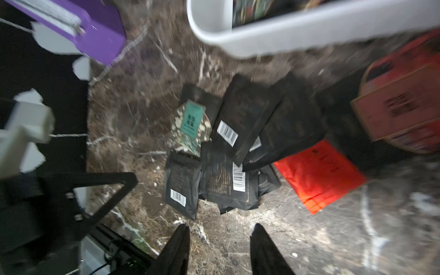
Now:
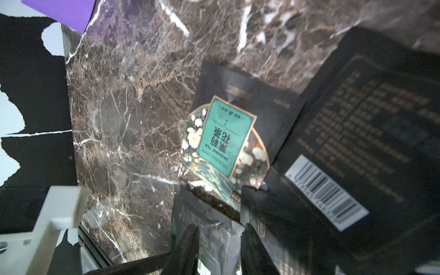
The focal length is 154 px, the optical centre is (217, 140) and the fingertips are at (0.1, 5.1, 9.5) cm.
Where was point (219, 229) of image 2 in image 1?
[190, 167]
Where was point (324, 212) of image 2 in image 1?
[228, 141]
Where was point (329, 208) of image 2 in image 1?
[229, 139]
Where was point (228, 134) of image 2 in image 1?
[194, 117]
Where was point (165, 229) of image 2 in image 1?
[159, 185]
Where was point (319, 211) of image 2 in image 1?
[227, 142]
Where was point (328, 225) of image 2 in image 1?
[229, 146]
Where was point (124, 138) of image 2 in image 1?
[134, 131]
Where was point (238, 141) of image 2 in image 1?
[198, 119]
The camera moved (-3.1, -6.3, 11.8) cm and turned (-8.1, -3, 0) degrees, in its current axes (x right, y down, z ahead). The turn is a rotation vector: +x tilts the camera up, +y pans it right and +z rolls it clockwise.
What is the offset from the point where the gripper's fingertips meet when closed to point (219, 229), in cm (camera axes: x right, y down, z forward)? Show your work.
In image 1: (190, 167)
Lens distortion: small
With the camera's turn undone = (190, 167) rotated by (8.1, 3, 0) degrees = (199, 145)
Disparity in y = 145 - 229 = -84 px
Pixels from centre = 145 - 140 = 5 px
Depth = (focal length * move down - pixels from centre * move ahead) / disparity = (154 * (-6.3) - 5 * 11.8) / (-84) = (-970.2 - 59) / (-84) = -1029.2 / (-84) = 12.3 cm
Right of the camera: about 0.2 cm
Down from the camera: about 6.6 cm
From the fingertips = (right, down, depth) - fingertips = (0.2, 6.6, 12.3) - (0.1, 5.1, 9.5) = (0.1, 1.5, 2.8) cm
If I closed now, would that point be between the fingertips? no
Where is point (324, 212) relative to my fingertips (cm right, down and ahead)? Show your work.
In image 1: (228, 141)
Lens distortion: small
With the camera's turn undone = (228, 141) rotated by (8.1, 3, 0) degrees = (236, 119)
Disparity in y = 119 - 212 = -93 px
Pixels from centre = 119 - 140 = -21 px
Depth = (focal length * move down - pixels from centre * move ahead) / disparity = (154 * (-6.3) - (-21) * 11.8) / (-93) = (-970.2 - (-247.8)) / (-93) = -722.4 / (-93) = 7.8 cm
Right of the camera: about 5.4 cm
Down from the camera: about 3.3 cm
From the fingertips = (right, down, depth) - fingertips = (5.4, 3.3, 7.8) - (0.1, 5.1, 9.5) = (5.3, -1.8, -1.7) cm
If I closed now, would that point be between the fingertips? no
